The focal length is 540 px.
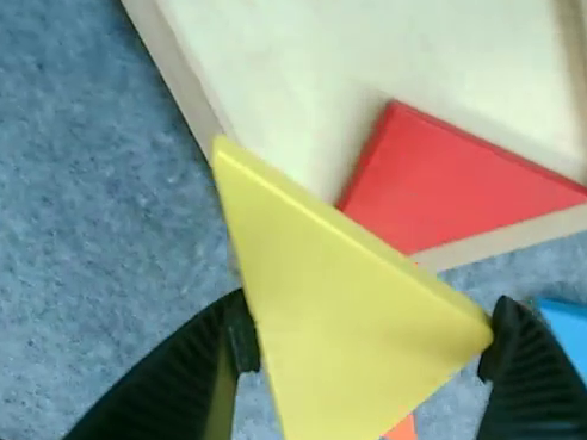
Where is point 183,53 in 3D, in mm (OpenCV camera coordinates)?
(-30, -46, 147)

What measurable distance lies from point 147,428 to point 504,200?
121mm

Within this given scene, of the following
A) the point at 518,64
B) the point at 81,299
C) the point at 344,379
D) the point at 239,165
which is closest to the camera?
the point at 239,165

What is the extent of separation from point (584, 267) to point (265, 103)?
119 mm

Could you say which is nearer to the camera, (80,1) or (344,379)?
(344,379)

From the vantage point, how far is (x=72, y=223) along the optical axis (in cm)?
19.0

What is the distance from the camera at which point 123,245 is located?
0.192 metres

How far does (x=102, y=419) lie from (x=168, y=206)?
10.5 cm

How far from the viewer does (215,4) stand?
0.482ft

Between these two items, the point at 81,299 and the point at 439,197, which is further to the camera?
the point at 81,299

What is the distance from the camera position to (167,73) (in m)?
0.151

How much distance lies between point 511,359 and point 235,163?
6.1 cm

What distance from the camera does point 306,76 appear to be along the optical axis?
154 millimetres

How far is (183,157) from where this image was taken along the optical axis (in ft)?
0.567

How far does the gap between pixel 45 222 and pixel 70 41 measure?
6.5cm

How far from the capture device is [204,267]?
19.3cm

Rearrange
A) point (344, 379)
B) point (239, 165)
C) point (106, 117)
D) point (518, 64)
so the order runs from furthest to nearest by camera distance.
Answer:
point (106, 117), point (518, 64), point (344, 379), point (239, 165)

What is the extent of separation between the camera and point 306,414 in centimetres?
12.5

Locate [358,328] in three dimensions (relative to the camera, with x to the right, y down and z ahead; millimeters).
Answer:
(13, 22, 108)

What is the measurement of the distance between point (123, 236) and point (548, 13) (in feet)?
0.490

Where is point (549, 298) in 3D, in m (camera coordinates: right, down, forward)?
(0.089, 0.027, 0.185)

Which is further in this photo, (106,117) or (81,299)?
(81,299)

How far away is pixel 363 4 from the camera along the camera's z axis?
0.143m
